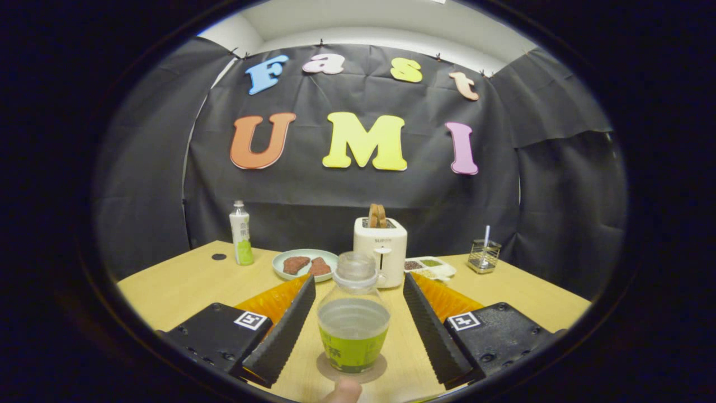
Q1. which is nearer, pixel (271, 155) or pixel (271, 314)
Reply in plain English.
A1. It looks like pixel (271, 314) is nearer.

Q2. Has pixel (427, 206) got more than 1000mm of space between it and the camera?
A2. no

Q3. whats closer to the camera pixel (438, 173) or pixel (354, 241)
Reply in plain English.
A3. Pixel (354, 241) is nearer the lens.

Q4. Camera distance of pixel (498, 174)? Reply in plain English.
A4. 734mm.

